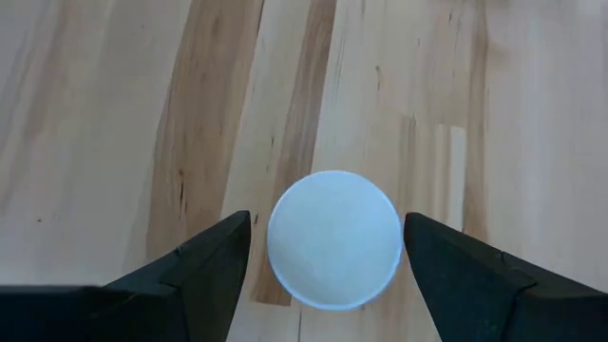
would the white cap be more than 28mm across yes
